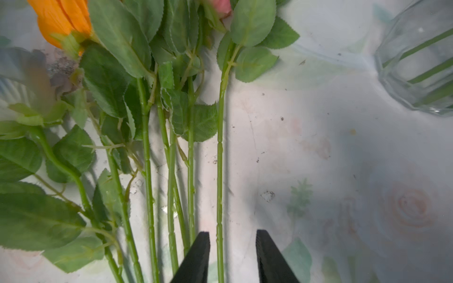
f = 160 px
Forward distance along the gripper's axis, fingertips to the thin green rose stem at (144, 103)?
Along the gripper's pointing direction, the thin green rose stem at (144, 103) lies ahead of the fingertips by 3.0 inches.
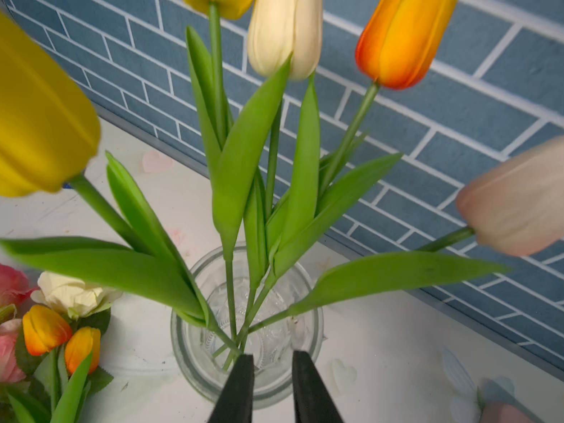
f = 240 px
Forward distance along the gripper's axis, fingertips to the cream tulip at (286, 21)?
Along the gripper's pointing direction, the cream tulip at (286, 21) lies ahead of the fingertips by 2.6 inches.
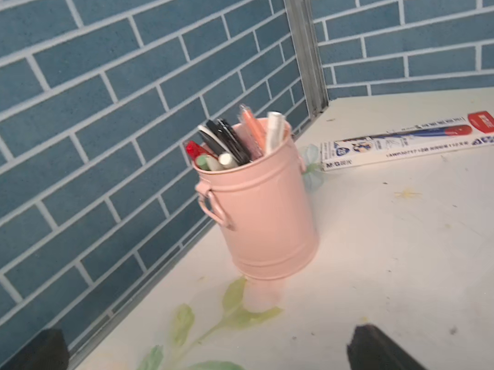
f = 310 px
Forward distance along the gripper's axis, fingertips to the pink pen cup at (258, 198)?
Along the gripper's pointing direction, the pink pen cup at (258, 198) lies ahead of the fingertips by 5.8 inches.
